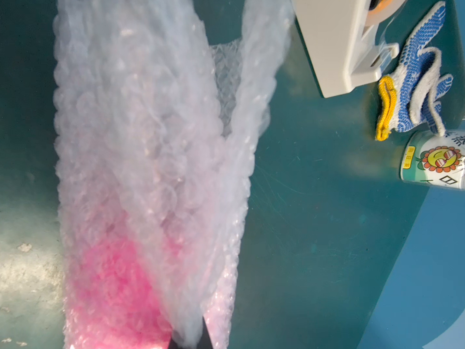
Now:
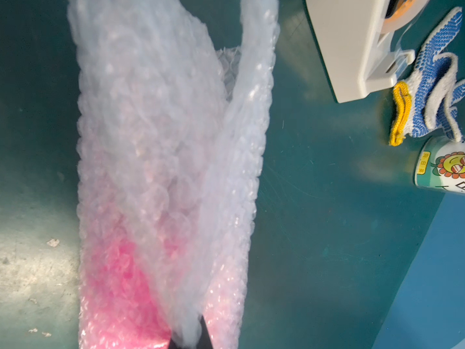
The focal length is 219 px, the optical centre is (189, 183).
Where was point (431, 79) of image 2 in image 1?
[416, 74]
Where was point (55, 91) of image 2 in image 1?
[20, 85]
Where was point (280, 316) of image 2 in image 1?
[269, 313]
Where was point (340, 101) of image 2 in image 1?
[326, 95]
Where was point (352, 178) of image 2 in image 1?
[339, 173]
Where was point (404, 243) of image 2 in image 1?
[391, 236]
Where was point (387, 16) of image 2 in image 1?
[371, 8]
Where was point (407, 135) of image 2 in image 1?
[392, 130]
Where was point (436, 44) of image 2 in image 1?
[420, 38]
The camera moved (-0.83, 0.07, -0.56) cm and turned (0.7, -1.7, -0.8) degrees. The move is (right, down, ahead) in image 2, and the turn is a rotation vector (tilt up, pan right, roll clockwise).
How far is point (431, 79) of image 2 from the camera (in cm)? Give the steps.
Same point in image 1: (416, 74)
Lens distortion: small, but non-square pixels can throw off triangulation
Depth by eye ≈ 27.2 cm
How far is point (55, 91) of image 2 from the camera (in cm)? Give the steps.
Same point in image 1: (20, 85)
Lens distortion: small, but non-square pixels can throw off triangulation
Depth by eye ≈ 11.7 cm
